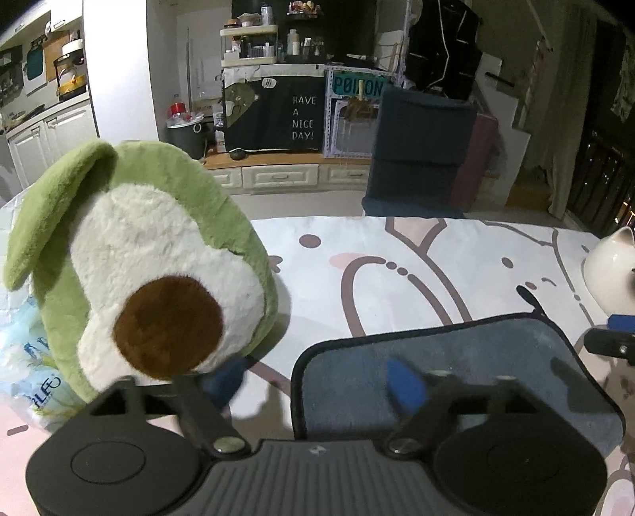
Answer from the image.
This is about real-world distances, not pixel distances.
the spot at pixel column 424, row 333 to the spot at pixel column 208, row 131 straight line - 193.5cm
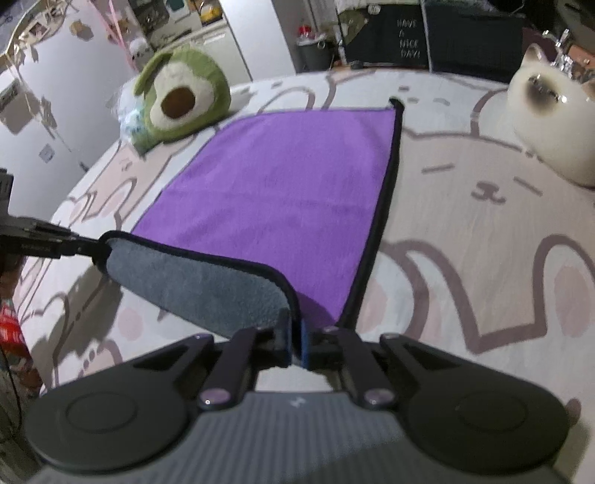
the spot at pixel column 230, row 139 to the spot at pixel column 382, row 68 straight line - 184.8cm
